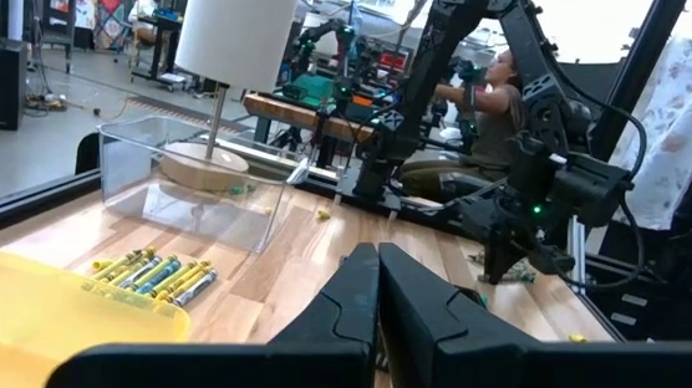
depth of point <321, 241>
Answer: 57.9cm.
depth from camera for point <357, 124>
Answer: 181.6cm.
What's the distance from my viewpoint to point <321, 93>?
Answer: 221.7cm.
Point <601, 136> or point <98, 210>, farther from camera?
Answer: Point <601, 136>.
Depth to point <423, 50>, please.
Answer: 66.2cm.
